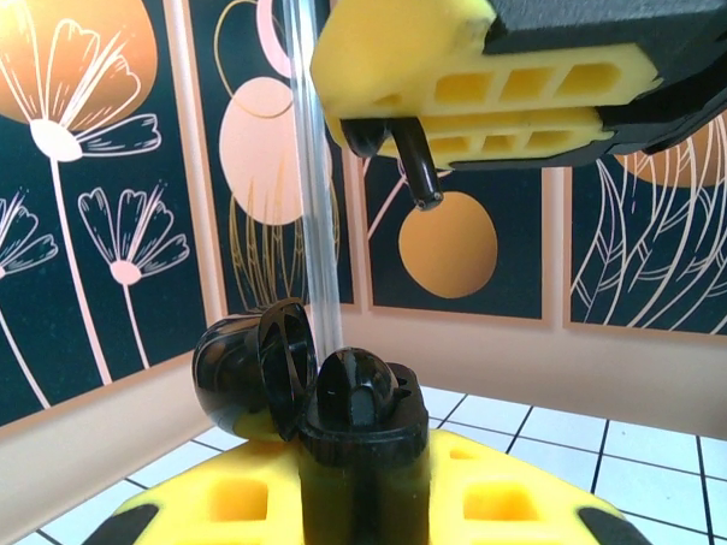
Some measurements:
What depth does the camera see the black earbud located at (418, 170) at? Reply in plain English. Answer: The distance from the camera to the black earbud located at (418, 170) is 9.6 cm.
Quick one: the point at (80, 410) or the point at (356, 433), which is farther out from the camera? Reply in plain English. Answer: Between the point at (356, 433) and the point at (80, 410), the one lying at greater depth is the point at (80, 410).
does the camera sit more than 20 cm from the black charging case located at (354, 413)
Return a boolean. Answer: False
What distance is the point at (231, 111) from the camera at? Reply in plain English. Answer: Measured from the camera, the point at (231, 111) is 75.0 cm away.
What's the distance to the point at (455, 37) from the camera position? Reply in plain English. Answer: The point at (455, 37) has a depth from the camera of 7.7 cm.
How far into the scene is the point at (585, 408), counting from the camera? Reply in plain English. Answer: The point at (585, 408) is at a depth of 72.7 cm.
how far away is the point at (80, 410) from the black earbud located at (418, 170)
Reply in plain English. Answer: The straight-line distance between the black earbud located at (418, 170) and the point at (80, 410) is 61.4 cm.
